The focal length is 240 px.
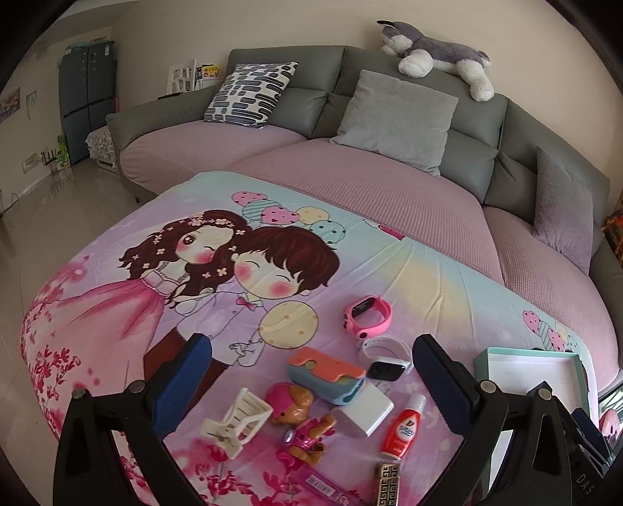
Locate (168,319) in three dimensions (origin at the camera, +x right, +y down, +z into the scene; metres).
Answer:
(-0.166, 0.060, 0.239)

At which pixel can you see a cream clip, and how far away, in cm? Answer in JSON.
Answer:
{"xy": [237, 422], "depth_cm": 14.3}

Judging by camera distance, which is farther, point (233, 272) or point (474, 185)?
point (474, 185)

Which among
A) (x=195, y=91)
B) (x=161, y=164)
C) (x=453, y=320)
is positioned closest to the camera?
(x=453, y=320)

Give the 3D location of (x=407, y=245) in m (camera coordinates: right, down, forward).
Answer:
(0.170, -0.041, 0.395)

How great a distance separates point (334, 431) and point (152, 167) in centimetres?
99.0

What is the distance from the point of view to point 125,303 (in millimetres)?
236

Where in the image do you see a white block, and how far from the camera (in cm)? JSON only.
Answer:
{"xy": [364, 414], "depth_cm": 17.8}

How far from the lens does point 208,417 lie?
176mm

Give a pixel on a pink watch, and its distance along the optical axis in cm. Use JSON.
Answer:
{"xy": [368, 314], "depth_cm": 28.2}

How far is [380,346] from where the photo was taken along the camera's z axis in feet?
0.840

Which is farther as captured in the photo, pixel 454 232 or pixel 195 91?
pixel 195 91

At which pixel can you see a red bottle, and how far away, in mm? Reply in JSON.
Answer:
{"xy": [401, 428], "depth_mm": 176}

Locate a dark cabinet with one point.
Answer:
[85, 101]

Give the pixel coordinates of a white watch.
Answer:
[385, 356]

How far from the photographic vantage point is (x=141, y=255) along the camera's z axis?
0.296 metres

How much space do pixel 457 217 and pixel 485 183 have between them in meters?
0.446

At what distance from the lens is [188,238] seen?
12.91 inches

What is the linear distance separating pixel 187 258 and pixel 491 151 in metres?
1.108

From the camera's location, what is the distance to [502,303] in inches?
12.54

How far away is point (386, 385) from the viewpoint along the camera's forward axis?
22.3cm

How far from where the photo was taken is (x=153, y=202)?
39.9 centimetres

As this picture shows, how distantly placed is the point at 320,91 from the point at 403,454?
48.69 inches
